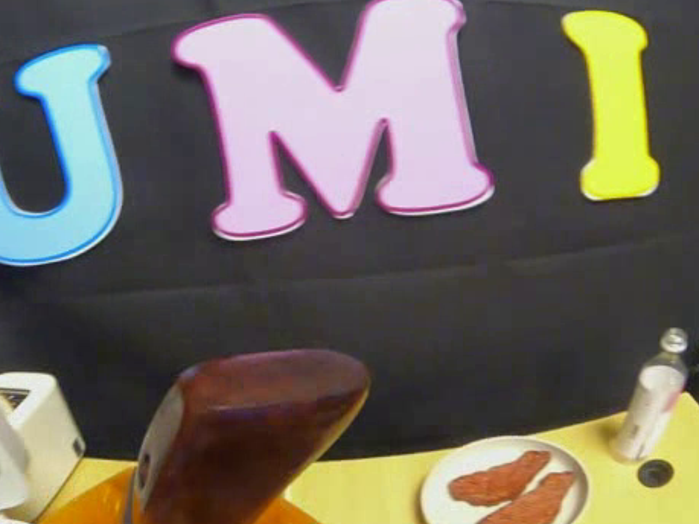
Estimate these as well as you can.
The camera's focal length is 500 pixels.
The camera sees the spot at (x=49, y=66) at a depth of 48 centimetres.
From where the picture was taken, the spot at (x=386, y=404) is about 68 centimetres away.
The segment joining the spot at (x=527, y=52) and the spot at (x=478, y=203) has a length of 24 centimetres.
